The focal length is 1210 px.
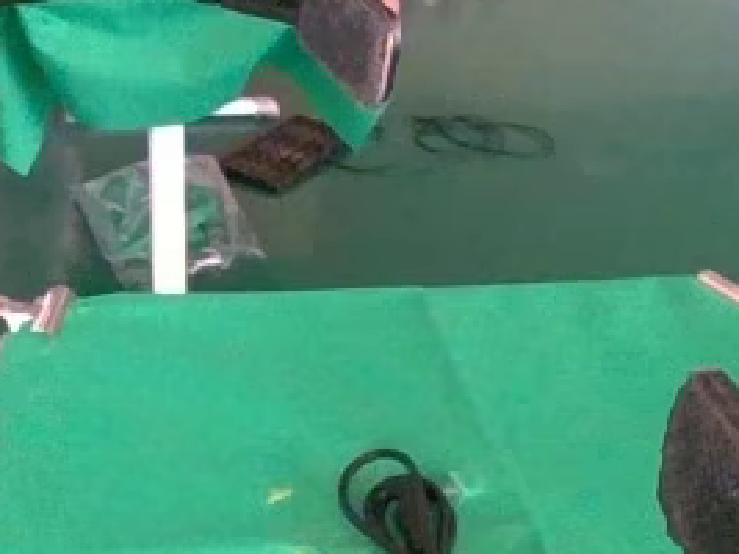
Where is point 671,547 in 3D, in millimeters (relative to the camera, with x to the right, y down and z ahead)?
(171, 158, 727)

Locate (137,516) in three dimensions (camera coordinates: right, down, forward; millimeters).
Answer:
(-142, 145, 715)

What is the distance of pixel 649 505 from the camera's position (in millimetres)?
758

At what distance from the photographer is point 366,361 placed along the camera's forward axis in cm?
86.2

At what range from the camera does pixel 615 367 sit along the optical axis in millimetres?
881

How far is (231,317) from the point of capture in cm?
89.5

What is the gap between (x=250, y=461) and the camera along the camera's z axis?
2.508 ft

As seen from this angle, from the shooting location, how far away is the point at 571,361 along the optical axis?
881 millimetres

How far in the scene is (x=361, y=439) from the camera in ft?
2.59

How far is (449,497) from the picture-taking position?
0.75 m

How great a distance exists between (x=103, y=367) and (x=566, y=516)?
328 mm

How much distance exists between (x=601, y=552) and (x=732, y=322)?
0.28 m

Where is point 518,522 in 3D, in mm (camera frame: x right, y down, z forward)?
(86, 147, 736)

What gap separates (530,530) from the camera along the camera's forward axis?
73.1cm
